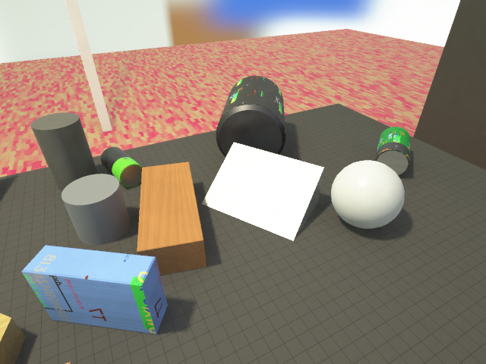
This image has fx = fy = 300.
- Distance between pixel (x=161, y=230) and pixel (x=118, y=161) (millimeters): 125 mm
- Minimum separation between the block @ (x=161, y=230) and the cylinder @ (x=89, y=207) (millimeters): 14 mm
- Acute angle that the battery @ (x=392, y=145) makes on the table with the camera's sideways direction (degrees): 65 degrees
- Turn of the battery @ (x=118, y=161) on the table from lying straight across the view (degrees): 48 degrees
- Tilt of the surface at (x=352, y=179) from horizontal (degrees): 44 degrees
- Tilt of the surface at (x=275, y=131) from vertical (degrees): 0 degrees
